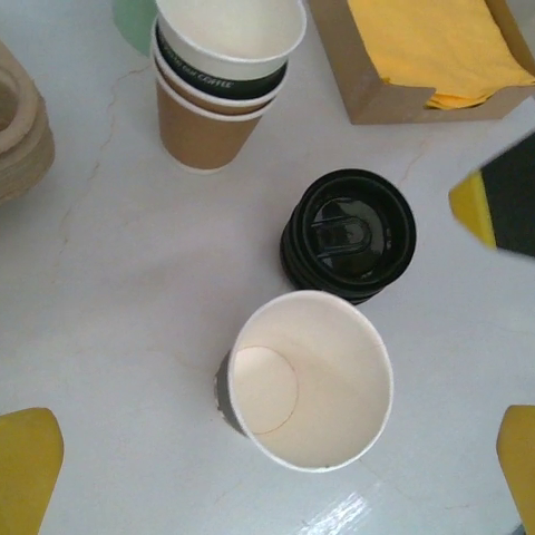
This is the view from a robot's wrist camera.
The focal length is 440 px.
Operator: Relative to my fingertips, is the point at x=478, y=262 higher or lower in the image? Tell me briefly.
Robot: In the image, the point at x=478, y=262 appears higher than the fingertips.
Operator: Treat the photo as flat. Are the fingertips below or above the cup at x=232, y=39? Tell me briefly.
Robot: In the photo, the fingertips are below the cup at x=232, y=39.
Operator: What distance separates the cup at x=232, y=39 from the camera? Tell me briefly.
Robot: Looks like 24.7 cm.
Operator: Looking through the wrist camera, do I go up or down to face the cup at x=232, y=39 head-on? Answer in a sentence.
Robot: It has to go up to point at the cup at x=232, y=39.
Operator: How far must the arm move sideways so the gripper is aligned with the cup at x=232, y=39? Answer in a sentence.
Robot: My estimate is 2.5 cm to the left.
